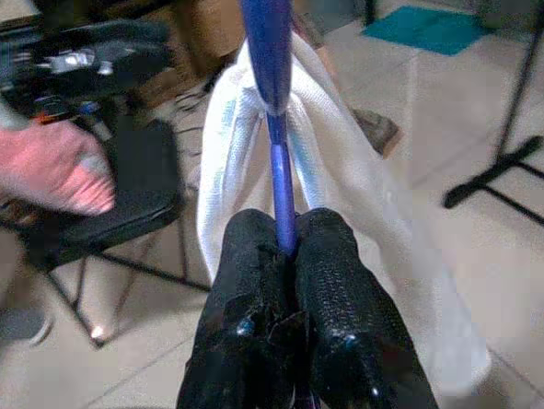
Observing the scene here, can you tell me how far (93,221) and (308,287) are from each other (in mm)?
862

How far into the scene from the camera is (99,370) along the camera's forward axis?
1018 mm

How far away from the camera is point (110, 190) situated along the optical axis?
85.4 cm

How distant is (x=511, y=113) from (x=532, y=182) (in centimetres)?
24.4

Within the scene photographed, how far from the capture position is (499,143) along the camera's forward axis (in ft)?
3.226

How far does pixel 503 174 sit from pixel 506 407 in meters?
0.627

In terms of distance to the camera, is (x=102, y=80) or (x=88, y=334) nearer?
(x=102, y=80)

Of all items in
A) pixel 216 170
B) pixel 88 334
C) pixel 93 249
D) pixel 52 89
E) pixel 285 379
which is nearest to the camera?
pixel 285 379

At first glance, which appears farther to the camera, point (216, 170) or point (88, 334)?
point (88, 334)

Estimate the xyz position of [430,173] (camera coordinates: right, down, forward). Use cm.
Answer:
(48.7, -9.5, 113.1)

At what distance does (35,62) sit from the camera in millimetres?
219

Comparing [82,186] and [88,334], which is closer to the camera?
[82,186]

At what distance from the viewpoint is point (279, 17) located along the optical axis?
0.068 metres

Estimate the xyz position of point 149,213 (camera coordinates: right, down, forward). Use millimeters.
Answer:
(-266, 19, 799)

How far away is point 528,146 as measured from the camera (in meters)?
1.079

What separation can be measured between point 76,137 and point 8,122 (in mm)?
658

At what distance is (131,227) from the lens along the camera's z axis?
2.606 ft

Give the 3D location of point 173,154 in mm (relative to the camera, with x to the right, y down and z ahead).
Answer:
(-247, -127, 923)

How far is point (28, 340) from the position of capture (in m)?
1.111

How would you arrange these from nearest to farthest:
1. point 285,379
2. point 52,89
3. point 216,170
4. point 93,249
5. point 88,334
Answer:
point 285,379 < point 216,170 < point 52,89 < point 93,249 < point 88,334

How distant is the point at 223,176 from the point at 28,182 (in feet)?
2.480

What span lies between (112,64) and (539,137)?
1234 millimetres

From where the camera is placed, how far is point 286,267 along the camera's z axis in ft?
0.246
